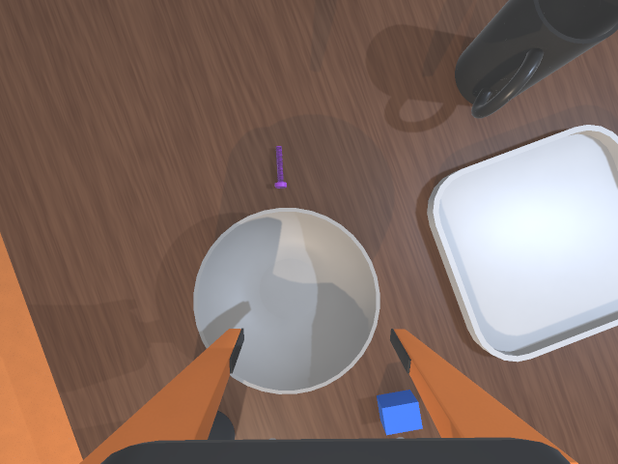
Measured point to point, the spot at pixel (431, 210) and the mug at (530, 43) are 13.6 cm apart.
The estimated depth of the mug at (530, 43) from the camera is 18.1 cm.
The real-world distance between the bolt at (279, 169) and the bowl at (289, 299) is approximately 12.4 cm.
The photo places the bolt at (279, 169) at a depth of 24.4 cm.
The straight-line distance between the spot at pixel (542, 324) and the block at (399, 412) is 16.6 cm.
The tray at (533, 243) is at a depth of 25.3 cm.
